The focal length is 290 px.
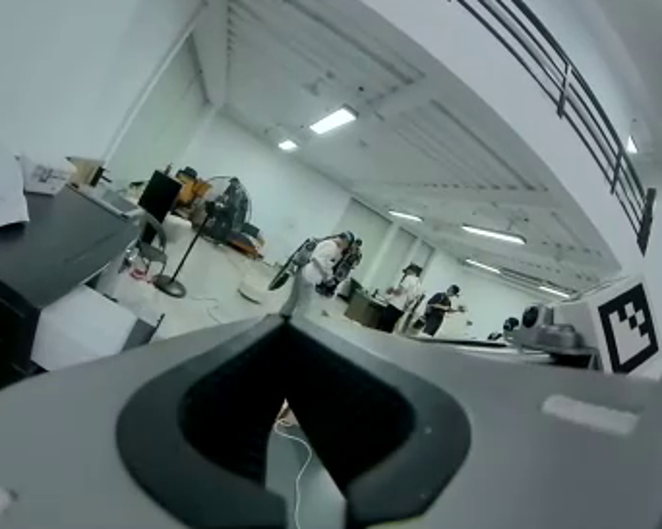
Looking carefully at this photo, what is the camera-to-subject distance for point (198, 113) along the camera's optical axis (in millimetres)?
4657

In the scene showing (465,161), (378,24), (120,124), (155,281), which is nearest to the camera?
(378,24)

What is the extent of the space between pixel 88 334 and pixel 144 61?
2189 mm

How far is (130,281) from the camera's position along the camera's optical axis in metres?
1.44

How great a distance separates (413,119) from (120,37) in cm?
278.9

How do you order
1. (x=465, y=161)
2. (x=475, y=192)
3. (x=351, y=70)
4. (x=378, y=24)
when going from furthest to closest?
(x=475, y=192) > (x=465, y=161) > (x=351, y=70) > (x=378, y=24)

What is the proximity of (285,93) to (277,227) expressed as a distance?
2929 mm

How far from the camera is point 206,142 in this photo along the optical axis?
500.8 centimetres

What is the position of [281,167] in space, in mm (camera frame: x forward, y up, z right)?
(5663, 1945, -984)

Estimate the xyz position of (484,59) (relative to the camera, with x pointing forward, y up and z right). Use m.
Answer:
(1.611, 1.315, 1.125)

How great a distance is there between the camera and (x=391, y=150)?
3984 mm

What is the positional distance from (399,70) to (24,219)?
2.62m

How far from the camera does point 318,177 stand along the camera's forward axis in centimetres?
599.1

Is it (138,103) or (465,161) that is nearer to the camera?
(138,103)

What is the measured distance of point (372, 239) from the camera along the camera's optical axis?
6587 mm

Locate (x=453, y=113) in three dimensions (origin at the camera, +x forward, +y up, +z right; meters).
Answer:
(2.414, 1.320, 1.186)

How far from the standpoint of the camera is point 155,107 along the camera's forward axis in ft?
8.84

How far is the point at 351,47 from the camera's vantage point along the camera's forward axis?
6.707 ft

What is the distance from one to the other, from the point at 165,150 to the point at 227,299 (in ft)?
9.03

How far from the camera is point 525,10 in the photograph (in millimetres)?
1769

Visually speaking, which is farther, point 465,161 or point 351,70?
point 465,161

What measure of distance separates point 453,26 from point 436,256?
550.7cm

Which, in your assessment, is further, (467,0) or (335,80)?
(335,80)
